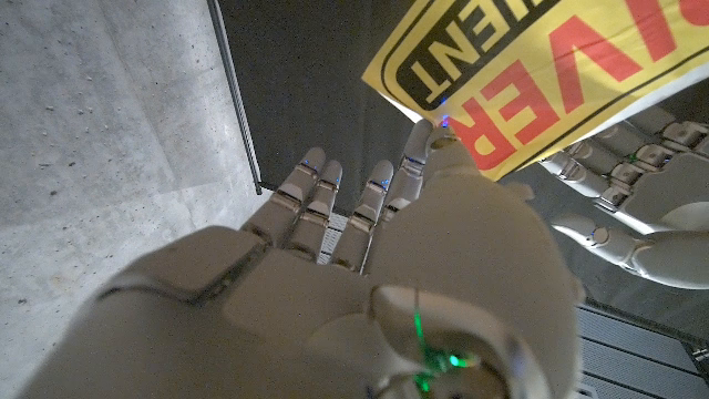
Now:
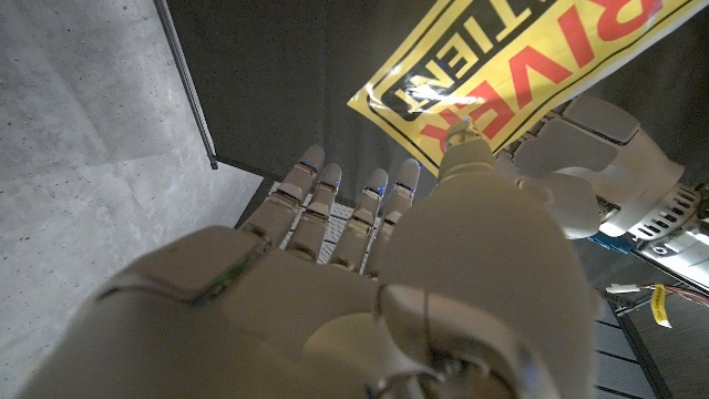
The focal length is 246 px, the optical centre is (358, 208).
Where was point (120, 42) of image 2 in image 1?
[192, 89]
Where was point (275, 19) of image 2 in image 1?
[322, 62]
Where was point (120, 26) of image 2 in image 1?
[192, 75]
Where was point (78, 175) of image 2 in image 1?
[152, 201]
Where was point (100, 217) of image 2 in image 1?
[164, 238]
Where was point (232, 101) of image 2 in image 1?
[279, 134]
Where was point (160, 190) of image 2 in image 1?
[212, 213]
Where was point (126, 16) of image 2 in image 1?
[198, 67]
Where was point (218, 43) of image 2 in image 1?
[271, 85]
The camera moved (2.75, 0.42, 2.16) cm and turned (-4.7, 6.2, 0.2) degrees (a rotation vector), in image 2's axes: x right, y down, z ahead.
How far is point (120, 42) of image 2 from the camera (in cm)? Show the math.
Same point in image 1: (192, 89)
Lens distortion: small, but non-square pixels can throw off triangulation
Estimated depth ≈ 57.3 cm
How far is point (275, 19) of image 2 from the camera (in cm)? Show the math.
Same point in image 1: (322, 62)
Lens distortion: small, but non-square pixels can throw off triangulation
Estimated depth ≈ 52.6 cm
